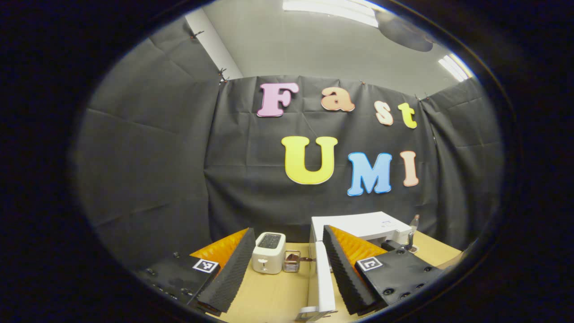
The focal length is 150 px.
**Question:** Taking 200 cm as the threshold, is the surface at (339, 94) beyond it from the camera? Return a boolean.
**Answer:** false

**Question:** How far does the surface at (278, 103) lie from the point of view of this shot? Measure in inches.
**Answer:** 38.4 in

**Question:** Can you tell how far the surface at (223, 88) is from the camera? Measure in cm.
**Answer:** 95.8 cm

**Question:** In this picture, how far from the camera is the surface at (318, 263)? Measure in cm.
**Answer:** 31.8 cm

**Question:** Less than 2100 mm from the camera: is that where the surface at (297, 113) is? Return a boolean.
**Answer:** true

